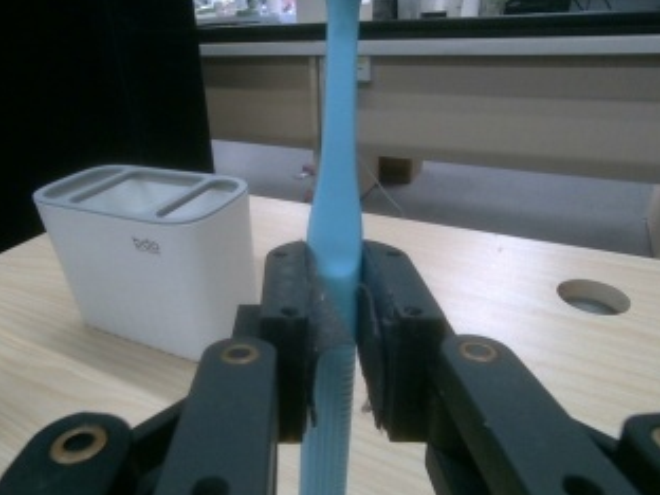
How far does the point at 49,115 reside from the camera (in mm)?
1089

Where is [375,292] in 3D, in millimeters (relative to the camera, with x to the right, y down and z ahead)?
(8, 9, 89)

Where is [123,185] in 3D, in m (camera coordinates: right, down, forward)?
(-0.155, -0.047, 0.334)

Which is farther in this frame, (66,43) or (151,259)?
(66,43)

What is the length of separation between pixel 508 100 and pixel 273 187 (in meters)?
1.179

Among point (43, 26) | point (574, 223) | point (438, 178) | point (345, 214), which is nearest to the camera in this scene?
point (345, 214)

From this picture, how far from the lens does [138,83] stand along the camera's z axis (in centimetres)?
124.3

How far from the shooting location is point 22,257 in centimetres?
45.2

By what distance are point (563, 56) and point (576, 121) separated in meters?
0.194

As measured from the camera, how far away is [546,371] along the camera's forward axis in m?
0.307

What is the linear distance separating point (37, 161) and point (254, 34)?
808mm

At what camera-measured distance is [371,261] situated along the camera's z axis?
9.6cm

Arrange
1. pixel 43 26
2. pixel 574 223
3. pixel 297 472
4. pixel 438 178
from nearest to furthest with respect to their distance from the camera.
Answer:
pixel 297 472 → pixel 43 26 → pixel 574 223 → pixel 438 178

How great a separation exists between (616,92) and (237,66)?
1231 millimetres

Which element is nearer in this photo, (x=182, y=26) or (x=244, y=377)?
(x=244, y=377)

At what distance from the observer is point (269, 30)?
148.7 centimetres

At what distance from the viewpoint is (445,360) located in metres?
0.071

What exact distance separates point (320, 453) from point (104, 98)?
1354 millimetres

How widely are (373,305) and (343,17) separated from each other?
58 mm

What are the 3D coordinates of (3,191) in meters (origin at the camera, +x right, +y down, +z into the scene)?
(-0.767, -0.132, 1.013)

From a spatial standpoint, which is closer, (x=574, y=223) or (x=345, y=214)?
(x=345, y=214)

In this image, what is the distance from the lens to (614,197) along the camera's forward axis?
7.082ft

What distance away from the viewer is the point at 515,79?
1405 mm
